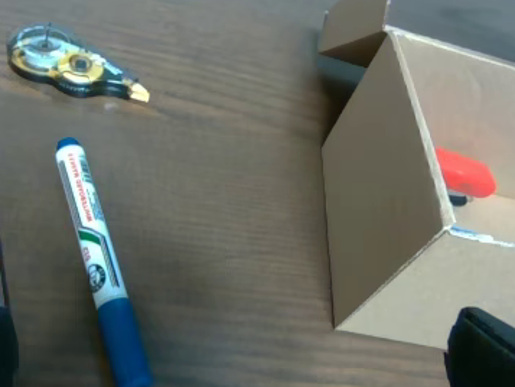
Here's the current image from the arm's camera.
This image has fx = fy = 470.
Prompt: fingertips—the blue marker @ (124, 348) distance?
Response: The distance separating the blue marker from the fingertips is 11.8cm.

